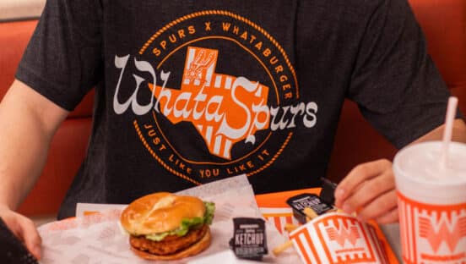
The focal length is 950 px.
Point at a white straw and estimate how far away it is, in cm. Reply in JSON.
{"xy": [448, 129], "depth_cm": 106.2}
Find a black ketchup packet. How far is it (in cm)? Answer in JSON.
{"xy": [307, 203], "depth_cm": 133.2}
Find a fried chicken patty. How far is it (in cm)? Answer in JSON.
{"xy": [168, 242], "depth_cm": 128.2}
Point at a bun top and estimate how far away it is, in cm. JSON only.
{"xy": [159, 212], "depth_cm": 129.9}
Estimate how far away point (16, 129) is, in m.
1.482
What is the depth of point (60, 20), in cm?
150.4
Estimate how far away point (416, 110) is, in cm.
151.8
